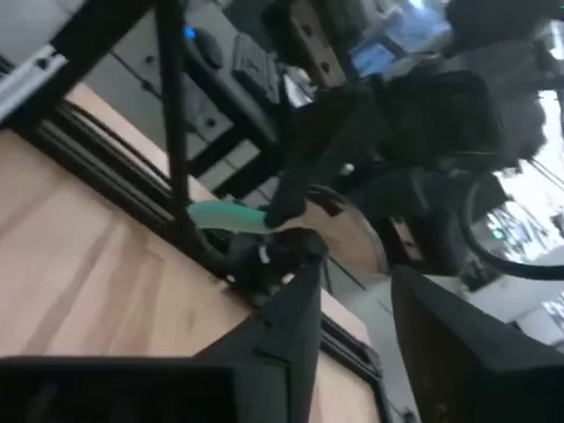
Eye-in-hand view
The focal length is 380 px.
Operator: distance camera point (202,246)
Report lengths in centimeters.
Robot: Approx. 54.4 centimeters
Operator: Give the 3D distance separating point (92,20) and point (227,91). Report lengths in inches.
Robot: Approx. 21.5 inches
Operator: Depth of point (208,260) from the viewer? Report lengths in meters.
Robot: Approx. 0.547 meters
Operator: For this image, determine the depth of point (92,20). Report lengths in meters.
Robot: Approx. 0.379 meters
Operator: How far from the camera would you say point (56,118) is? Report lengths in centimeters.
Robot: Approx. 46.8 centimeters
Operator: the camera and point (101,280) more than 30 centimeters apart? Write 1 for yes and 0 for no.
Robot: 1
